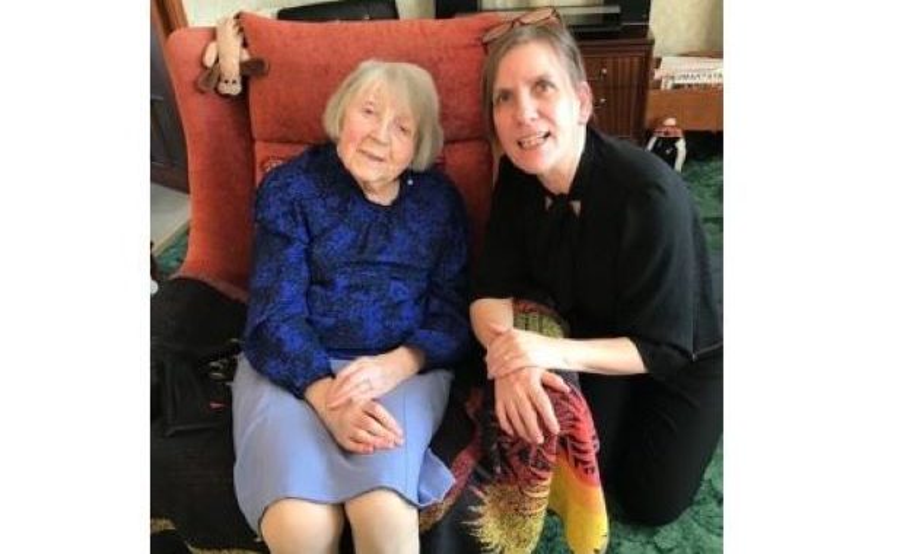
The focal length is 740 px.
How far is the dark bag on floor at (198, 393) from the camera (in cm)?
135.5
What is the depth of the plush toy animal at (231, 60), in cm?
159.5
